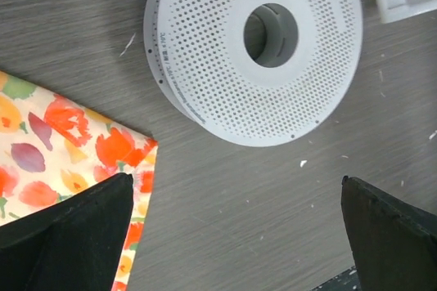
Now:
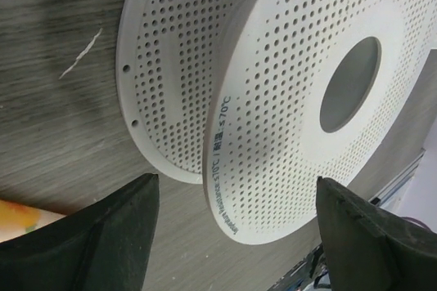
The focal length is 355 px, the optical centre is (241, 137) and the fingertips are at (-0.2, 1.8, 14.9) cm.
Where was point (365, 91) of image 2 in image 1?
[297, 42]
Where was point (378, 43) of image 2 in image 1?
[285, 7]
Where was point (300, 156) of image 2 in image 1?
[240, 77]
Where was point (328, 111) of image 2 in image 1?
[268, 56]
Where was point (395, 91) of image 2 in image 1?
[332, 42]
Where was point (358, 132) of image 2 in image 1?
[303, 70]
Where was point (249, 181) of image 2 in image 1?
[199, 85]
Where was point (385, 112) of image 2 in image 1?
[331, 59]
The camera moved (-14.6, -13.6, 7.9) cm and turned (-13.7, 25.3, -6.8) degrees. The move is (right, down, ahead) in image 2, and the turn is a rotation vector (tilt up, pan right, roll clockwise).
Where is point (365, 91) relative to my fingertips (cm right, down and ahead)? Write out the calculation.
Same point in image 1: (297, 42)
Lens distortion: small
With the camera's turn undone = (297, 42) rotated by (13.7, -25.3, 6.8) degrees = (152, -63)
Shift in x = 152 − 365 = -213 px
Pixels from centre = 152 − 241 = -89 px
Depth = (focal length × move right − pixels from centre × move ahead) ÷ shift = (355 × (-14.6) − (-89) × 7.9) ÷ (-213) = (-5183 − (-703.1)) ÷ (-213) = -4479.9 ÷ (-213) = 21.0 cm
Right of the camera = (x − centre x) × depth ÷ focal length = (365 − 241) × 21.0 ÷ 355 = 7.3 cm
Down from the camera = (y − centre y) × depth ÷ focal length = (91 − 137) × 21.0 ÷ 355 = -2.7 cm
Offset = (right, down, depth) − fingertips = (7.3, -2.7, 21.0) − (-0.2, 1.8, 14.9) = (7.5, -4.5, 6.1) cm
If I closed now, would that point be between the fingertips? no
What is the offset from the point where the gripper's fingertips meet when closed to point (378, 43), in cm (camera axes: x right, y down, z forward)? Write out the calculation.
Same point in image 1: (285, 7)
Lens distortion: small
With the camera's turn undone = (285, 7) rotated by (13.7, -25.3, 6.8) degrees = (143, -112)
Shift in x = 143 − 378 = -235 px
Pixels from centre = 143 − 241 = -98 px
Depth = (focal length × move right − pixels from centre × move ahead) ÷ shift = (355 × (-14.6) − (-98) × 7.9) ÷ (-235) = (-5183 − (-774.2)) ÷ (-235) = -4408.8 ÷ (-235) = 18.8 cm
Right of the camera = (x − centre x) × depth ÷ focal length = (378 − 241) × 18.8 ÷ 355 = 7.3 cm
Down from the camera = (y − centre y) × depth ÷ focal length = (43 − 137) × 18.8 ÷ 355 = -5.0 cm
Offset = (right, down, depth) − fingertips = (7.3, -5.0, 18.8) − (-0.2, 1.8, 14.9) = (7.5, -6.8, 3.9) cm
If I closed now, would that point be between the fingertips? no
